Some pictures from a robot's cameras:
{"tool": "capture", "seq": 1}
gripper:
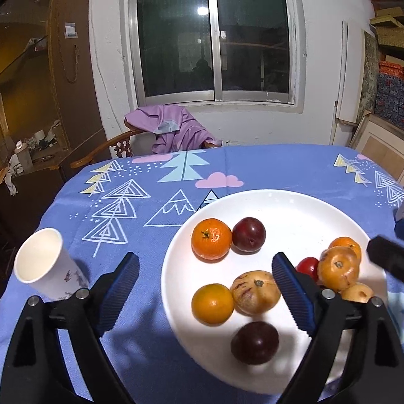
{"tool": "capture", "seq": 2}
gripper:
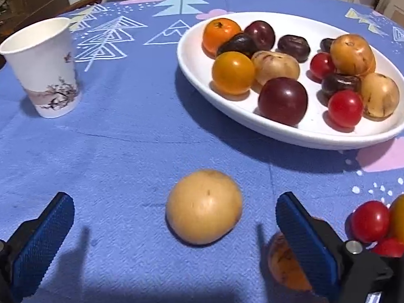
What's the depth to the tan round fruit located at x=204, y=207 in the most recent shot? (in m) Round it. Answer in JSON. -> {"estimate_m": 0.12}
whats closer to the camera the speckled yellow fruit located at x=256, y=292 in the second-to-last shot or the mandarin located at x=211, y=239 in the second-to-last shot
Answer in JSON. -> {"estimate": "speckled yellow fruit"}
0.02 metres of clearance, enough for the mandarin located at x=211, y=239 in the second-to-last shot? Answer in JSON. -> {"estimate": false}
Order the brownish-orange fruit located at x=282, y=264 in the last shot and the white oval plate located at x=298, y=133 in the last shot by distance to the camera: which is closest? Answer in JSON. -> {"estimate": "brownish-orange fruit"}
